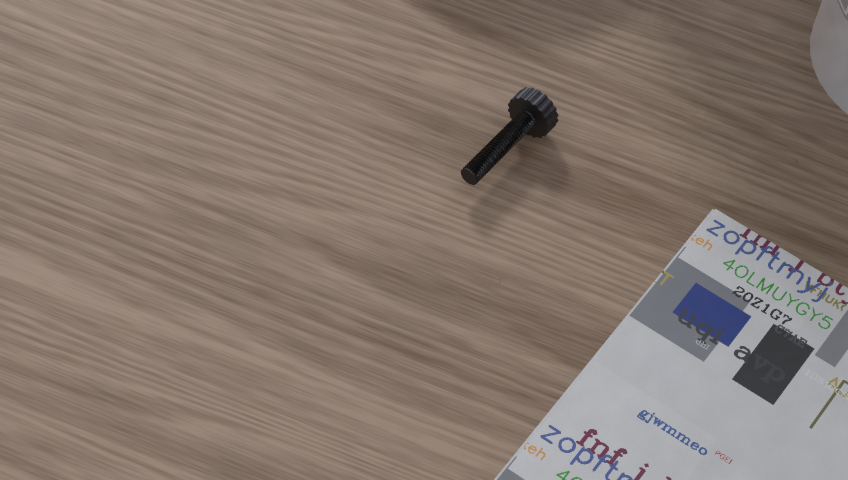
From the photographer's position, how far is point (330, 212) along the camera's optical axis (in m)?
0.815

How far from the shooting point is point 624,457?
747 millimetres

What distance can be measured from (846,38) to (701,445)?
7.40 inches

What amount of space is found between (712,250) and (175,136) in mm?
207

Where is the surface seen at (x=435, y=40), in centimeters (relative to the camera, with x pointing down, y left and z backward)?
(-7.9, -0.5, -86.9)

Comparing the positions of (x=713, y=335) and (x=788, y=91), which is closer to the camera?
(x=713, y=335)

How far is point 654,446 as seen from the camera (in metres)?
0.751

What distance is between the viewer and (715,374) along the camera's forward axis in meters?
0.770

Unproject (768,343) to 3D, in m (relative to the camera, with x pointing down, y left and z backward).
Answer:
(0.037, -0.123, -0.780)

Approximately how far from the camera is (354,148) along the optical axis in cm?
83.4

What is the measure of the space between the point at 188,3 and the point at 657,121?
0.628ft

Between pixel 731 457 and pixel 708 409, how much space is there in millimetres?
20

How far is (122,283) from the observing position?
788 millimetres

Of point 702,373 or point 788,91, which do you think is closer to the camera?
point 702,373

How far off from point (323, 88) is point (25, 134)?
11.6 cm

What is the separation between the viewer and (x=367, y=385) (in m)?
0.773

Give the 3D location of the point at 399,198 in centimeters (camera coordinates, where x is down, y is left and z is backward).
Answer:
(-1.6, 0.9, -82.2)

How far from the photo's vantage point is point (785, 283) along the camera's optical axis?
796mm

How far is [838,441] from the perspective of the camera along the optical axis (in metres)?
0.759

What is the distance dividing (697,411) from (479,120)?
0.510 ft
